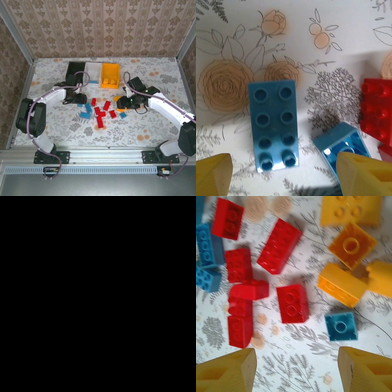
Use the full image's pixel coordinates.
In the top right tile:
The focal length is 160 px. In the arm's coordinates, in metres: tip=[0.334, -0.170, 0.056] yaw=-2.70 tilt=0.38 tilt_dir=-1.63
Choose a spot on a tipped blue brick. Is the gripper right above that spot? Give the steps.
Tipped blue brick: at (341, 144)
Where the gripper would land: (279, 146)
Error right in the image ≈ 0.047 m
Error up in the image ≈ -0.003 m
Image right, in the arm's axes = (cos(yaw), sin(yaw)) = (cos(-2.70), sin(-2.70)) = (-0.904, -0.427)
Image up, in the arm's axes = (-sin(yaw), cos(yaw)) = (0.427, -0.904)
Move = error right × image right + error up × image up = 0.047 × (-0.904, -0.427) + (-0.003) × (0.427, -0.904) = (-0.044, -0.017) m
New position = tip + move = (0.334, -0.170) + (-0.044, -0.017) = (0.290, -0.187) m
Distance to move = √((-0.044)² + (-0.017)²) = 0.047 m
Lined up (within 0.02 m)? 0.047 ≥ 0.02, so no
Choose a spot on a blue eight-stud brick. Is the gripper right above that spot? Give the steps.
Blue eight-stud brick: at (274, 125)
Where the gripper would land: (279, 146)
Error right in the image ≈ -0.003 m
Error up in the image ≈ 0.016 m
Image right, in the arm's axes = (cos(yaw), sin(yaw)) = (cos(-2.70), sin(-2.70)) = (-0.904, -0.427)
Image up, in the arm's axes = (-sin(yaw), cos(yaw)) = (0.427, -0.904)
Move = error right × image right + error up × image up = -0.003 × (-0.904, -0.427) + 0.016 × (0.427, -0.904) = (0.010, -0.013) m
New position = tip + move = (0.334, -0.170) + (0.010, -0.013) = (0.344, -0.183) m
Distance to move = √(0.010² + (-0.013)²) = 0.016 m
Lined up (within 0.02 m)? 0.016 < 0.02, so yes
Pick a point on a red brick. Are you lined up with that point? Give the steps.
Red brick: at (388, 109)
Where the gripper would land: (279, 146)
Error right in the image ≈ 0.077 m
Error up in the image ≈ 0.025 m
Image right, in the arm's axes = (cos(yaw), sin(yaw)) = (cos(-2.70), sin(-2.70)) = (-0.904, -0.427)
Image up, in the arm's axes = (-sin(yaw), cos(yaw)) = (0.427, -0.904)
Move = error right × image right + error up × image up = 0.077 × (-0.904, -0.427) + 0.025 × (0.427, -0.904) = (-0.059, -0.055) m
New position = tip + move = (0.334, -0.170) + (-0.059, -0.055) = (0.275, -0.225) m
Distance to move = √((-0.059)² + (-0.055)²) = 0.081 m
Lined up (within 0.02 m)? 0.081 ≥ 0.02, so no
